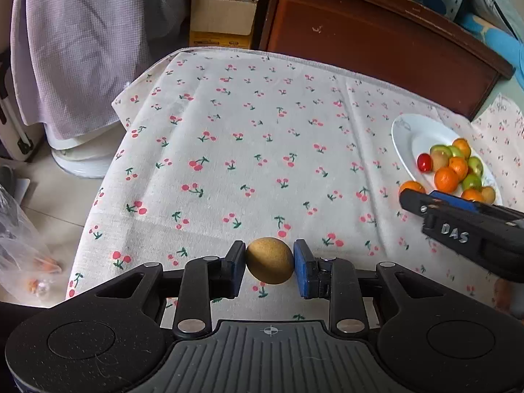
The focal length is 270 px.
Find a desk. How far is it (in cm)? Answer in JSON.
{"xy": [235, 148], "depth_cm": 25.5}
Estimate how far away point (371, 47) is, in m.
0.370
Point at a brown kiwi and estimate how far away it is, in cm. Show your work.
Pixel: (270, 265)
Endpoints: (270, 237), (270, 284)
Span in the image = 284 - 237 = 47 px
True span ≈ 2.5 cm
Depth = focal length · true span / span in the image = 270 · 2.5 / 47 = 14.4 cm
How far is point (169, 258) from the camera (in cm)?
17.1
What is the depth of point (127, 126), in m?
0.404
